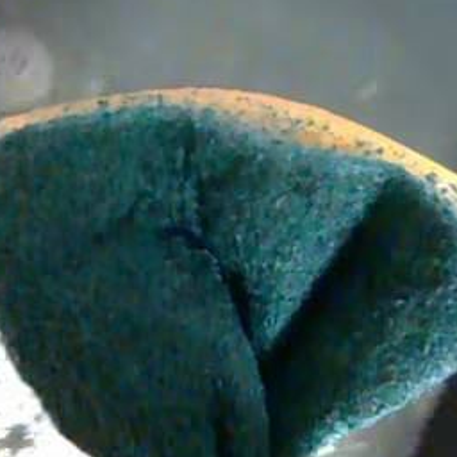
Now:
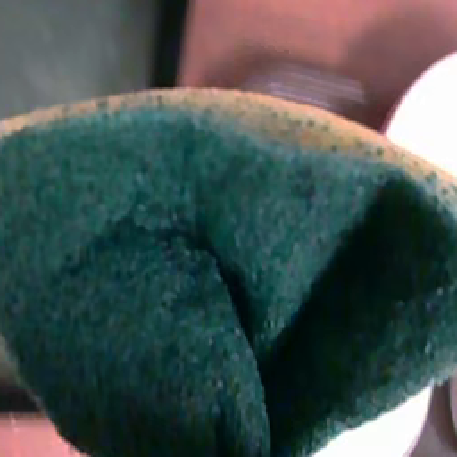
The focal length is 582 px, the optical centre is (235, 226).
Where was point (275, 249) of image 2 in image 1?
moved
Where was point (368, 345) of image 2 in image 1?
on the gripper
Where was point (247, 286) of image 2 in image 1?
moved
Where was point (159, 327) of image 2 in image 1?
moved
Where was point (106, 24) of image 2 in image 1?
[454, 109]
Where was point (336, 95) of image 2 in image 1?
out of view
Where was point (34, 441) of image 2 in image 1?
out of view
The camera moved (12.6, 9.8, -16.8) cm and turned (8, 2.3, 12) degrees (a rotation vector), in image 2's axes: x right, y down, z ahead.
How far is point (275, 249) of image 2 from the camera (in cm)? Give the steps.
In image 1: it moved, so can't triangulate
Depth ≈ 7.2 cm
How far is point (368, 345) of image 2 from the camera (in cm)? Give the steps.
In image 1: it moves with the camera, so can't triangulate
Depth ≈ 7.1 cm
